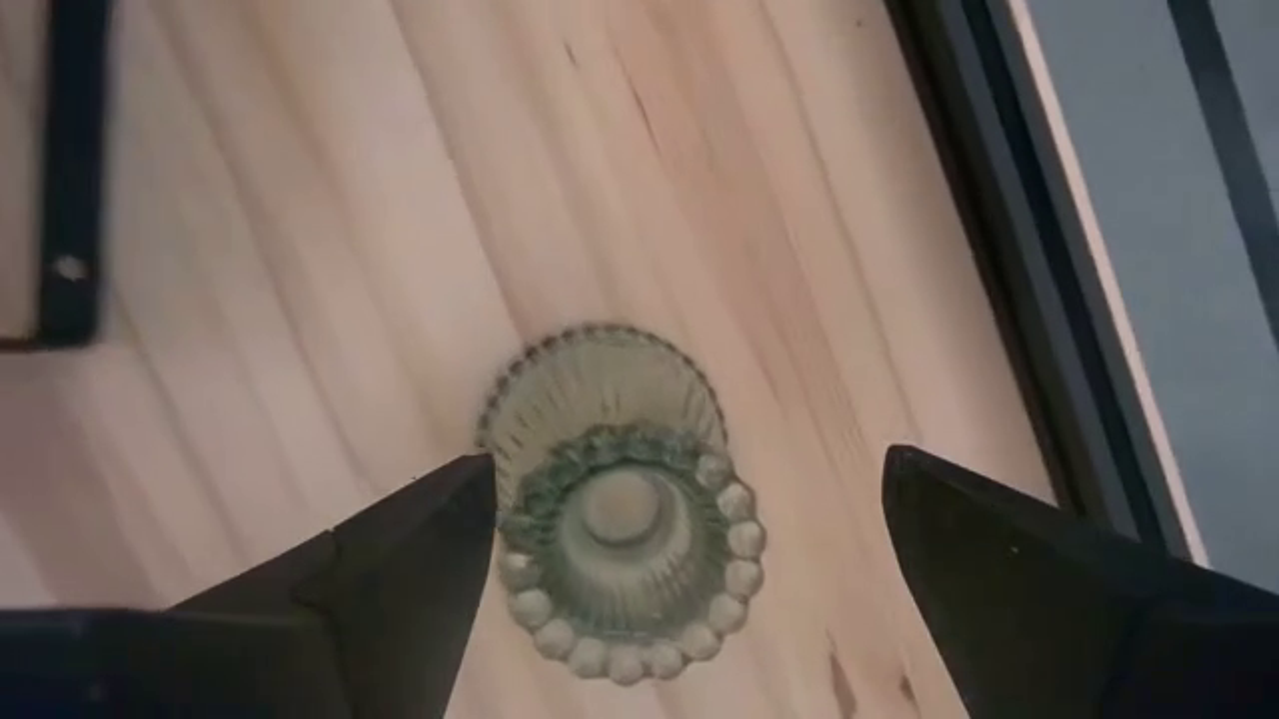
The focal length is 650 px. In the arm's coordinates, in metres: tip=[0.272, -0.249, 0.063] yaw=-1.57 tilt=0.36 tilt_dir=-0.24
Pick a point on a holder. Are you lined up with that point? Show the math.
Holder: pixel (614, 506)
Going straight down, the gripper lands at: (696, 474)
Offset right in the picture ≈ -0.014 m
Offset up in the picture ≈ -0.004 m
Picture right, in the arm's axes = (cos(yaw), sin(yaw)) = (cos(-1.57), sin(-1.57)) = (0.001, -1.000)
Picture up, in the arm's axes = (-sin(yaw), cos(yaw)) = (1.000, 0.001)
Move = offset right × picture right + offset up × picture up = -0.014 × (0.001, -1.000) + (-0.004) × (1.000, 0.001) = (-0.004, 0.014) m
New position = tip + move = (0.272, -0.249) + (-0.004, 0.014) = (0.268, -0.235) m
Distance to move = √((-0.004)² + 0.014²) = 0.015 m
Lined up (within 0.02 m)? 0.015 < 0.02, so yes
